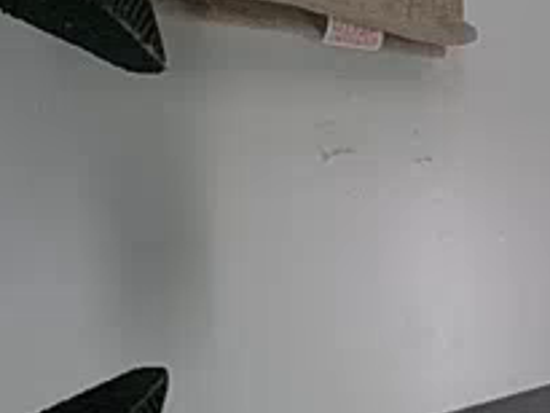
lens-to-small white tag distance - 26.0 cm
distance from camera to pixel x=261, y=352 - 26.3 cm
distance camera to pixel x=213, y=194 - 25.2 cm
